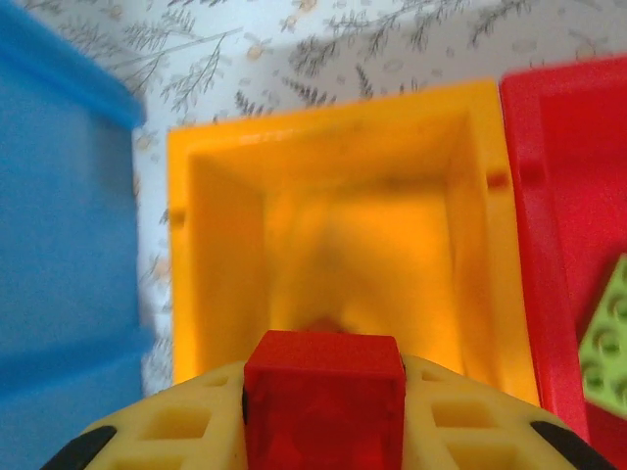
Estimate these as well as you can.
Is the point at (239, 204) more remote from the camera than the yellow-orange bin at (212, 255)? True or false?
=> true
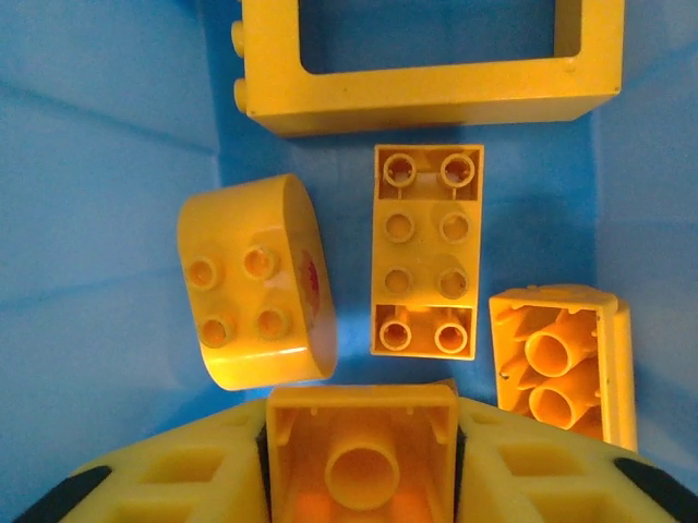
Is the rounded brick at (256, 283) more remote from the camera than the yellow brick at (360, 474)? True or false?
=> true
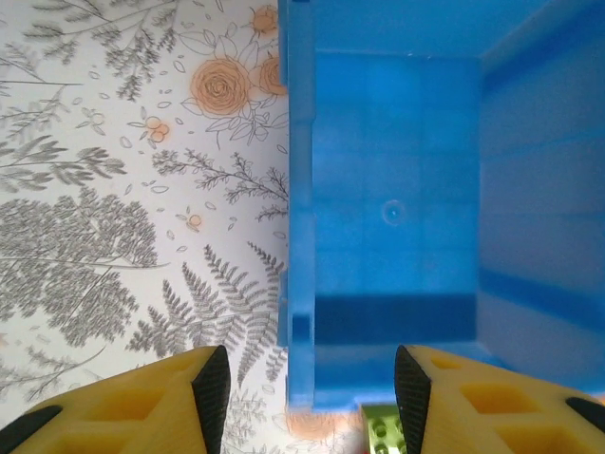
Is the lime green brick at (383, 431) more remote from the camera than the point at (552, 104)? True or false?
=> true
